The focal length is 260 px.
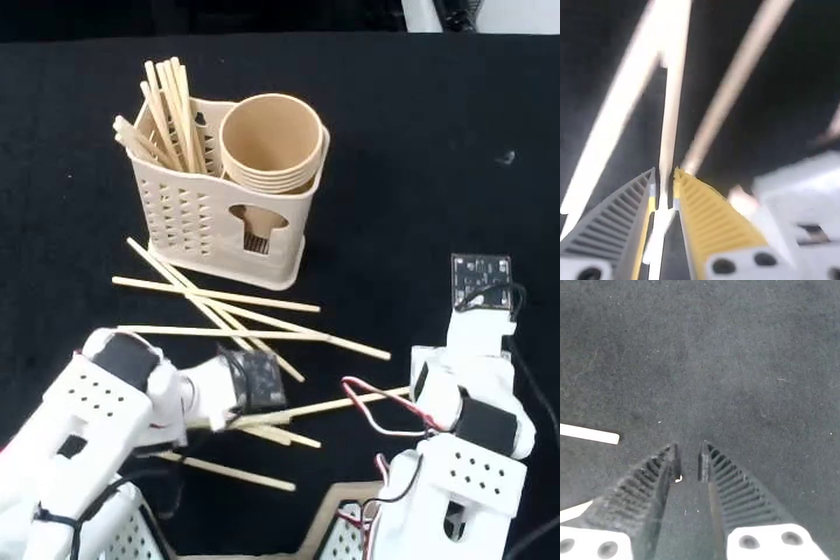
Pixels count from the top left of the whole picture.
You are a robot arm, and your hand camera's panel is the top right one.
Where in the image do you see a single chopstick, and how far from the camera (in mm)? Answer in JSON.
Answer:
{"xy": [672, 99], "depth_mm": 138}

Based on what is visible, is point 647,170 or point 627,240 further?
point 647,170

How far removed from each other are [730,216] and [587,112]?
0.302 feet

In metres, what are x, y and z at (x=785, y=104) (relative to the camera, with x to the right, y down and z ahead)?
(0.046, -0.019, 0.145)

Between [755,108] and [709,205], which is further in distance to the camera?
[755,108]

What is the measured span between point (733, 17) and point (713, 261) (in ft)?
0.338

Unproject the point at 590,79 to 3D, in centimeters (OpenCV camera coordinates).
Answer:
(-5.5, -3.0, 13.1)

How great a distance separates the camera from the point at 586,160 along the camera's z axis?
151 millimetres

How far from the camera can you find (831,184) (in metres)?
0.154

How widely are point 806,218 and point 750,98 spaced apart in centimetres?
8.3

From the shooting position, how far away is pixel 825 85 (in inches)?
5.58

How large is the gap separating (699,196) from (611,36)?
0.275 ft

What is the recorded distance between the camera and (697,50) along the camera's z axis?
0.128 m

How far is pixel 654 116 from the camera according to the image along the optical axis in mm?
142

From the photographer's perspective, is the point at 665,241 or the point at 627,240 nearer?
the point at 627,240

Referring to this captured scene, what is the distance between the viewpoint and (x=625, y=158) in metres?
0.152

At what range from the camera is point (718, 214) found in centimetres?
9.9

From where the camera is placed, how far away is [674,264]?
19.5 centimetres
